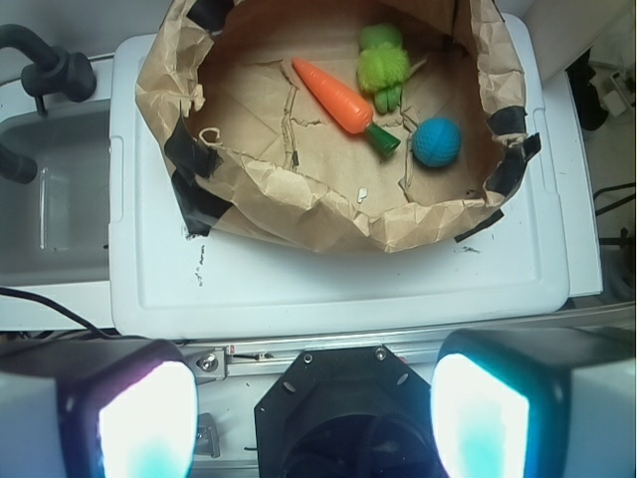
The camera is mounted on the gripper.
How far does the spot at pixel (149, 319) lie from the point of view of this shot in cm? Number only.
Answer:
28.2
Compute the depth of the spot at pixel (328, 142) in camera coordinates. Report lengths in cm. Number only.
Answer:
29.3
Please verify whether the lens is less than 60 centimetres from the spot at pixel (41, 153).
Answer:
Yes.
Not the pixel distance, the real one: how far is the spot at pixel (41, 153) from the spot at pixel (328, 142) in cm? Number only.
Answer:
30.0
